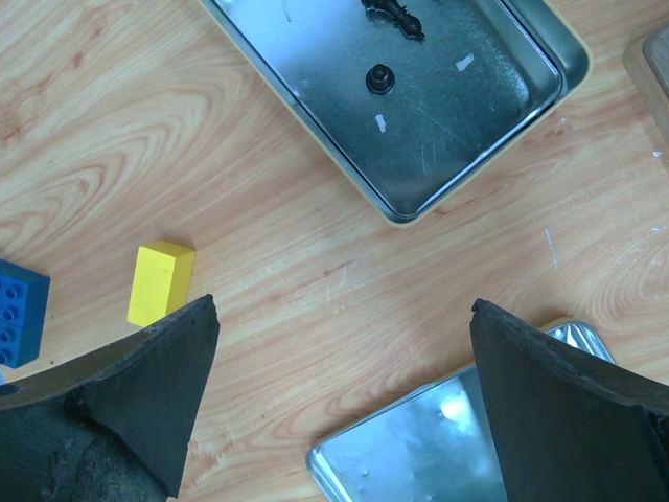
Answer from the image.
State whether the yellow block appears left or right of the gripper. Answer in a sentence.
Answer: That's left.
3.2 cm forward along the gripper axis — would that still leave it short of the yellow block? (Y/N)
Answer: Y
